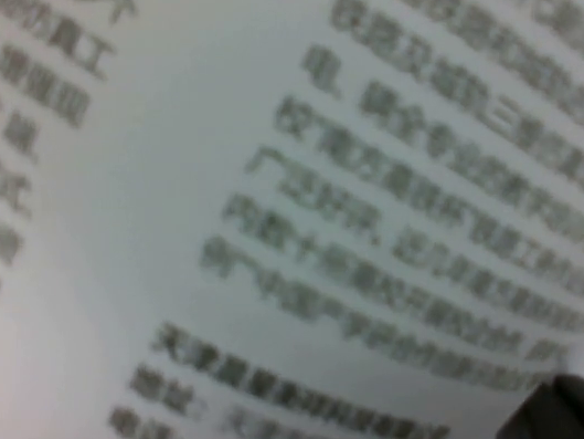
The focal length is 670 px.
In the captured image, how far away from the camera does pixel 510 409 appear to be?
0.097 meters

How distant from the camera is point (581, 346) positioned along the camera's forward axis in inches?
4.57

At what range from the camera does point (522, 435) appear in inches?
3.94

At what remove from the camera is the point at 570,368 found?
117mm

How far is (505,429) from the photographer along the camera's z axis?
0.113m
